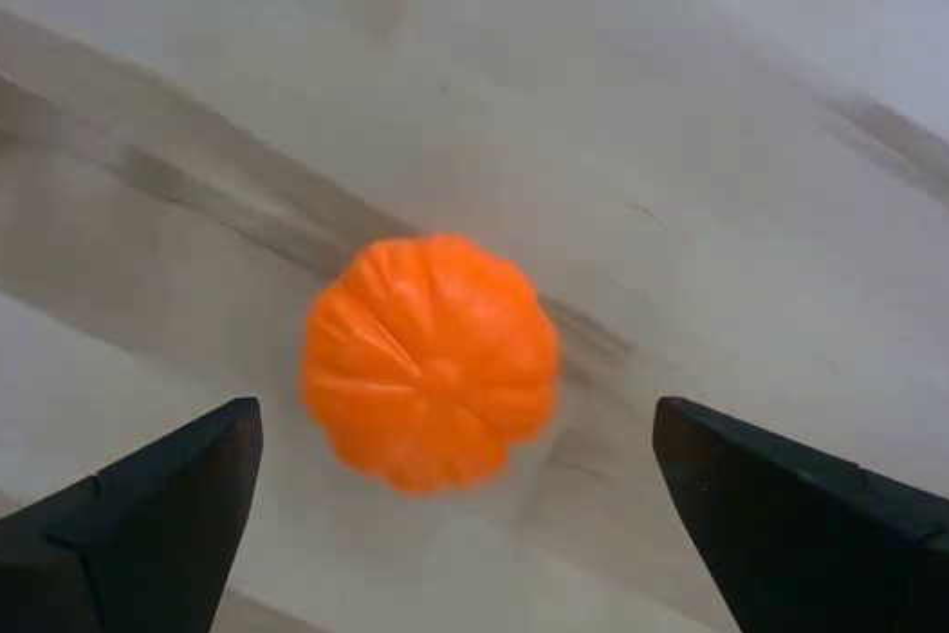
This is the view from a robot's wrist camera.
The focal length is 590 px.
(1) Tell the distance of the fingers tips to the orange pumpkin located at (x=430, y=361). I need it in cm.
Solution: 1.6 cm away.
